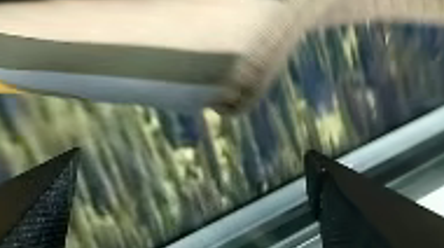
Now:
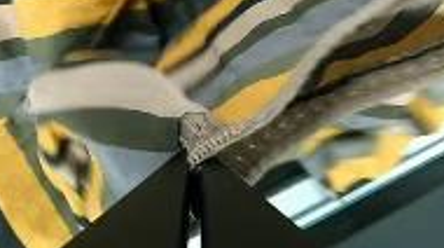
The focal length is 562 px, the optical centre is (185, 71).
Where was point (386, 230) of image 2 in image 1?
out of view
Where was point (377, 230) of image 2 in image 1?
out of view
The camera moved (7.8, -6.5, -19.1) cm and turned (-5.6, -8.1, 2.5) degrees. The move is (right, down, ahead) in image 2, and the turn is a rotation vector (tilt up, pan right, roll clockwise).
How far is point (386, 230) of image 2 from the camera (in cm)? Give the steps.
In image 1: out of view, so can't triangulate
Estimated depth ≈ 50.6 cm
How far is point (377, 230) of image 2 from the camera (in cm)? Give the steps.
In image 1: out of view, so can't triangulate
Estimated depth ≈ 50.3 cm
